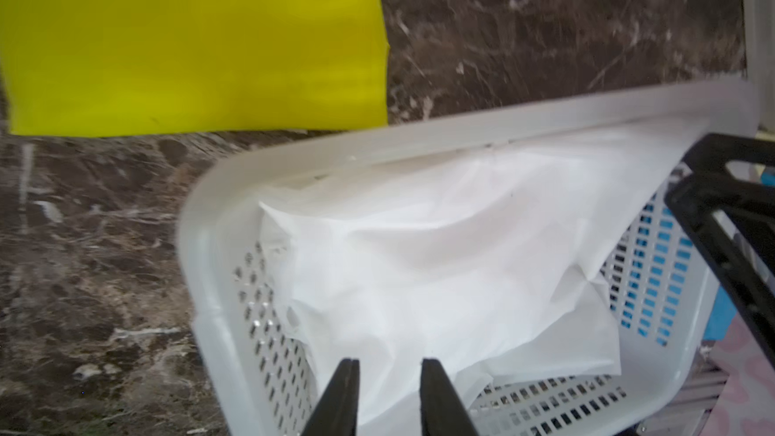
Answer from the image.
Distance from the fingertips to the basket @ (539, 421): 254 mm.
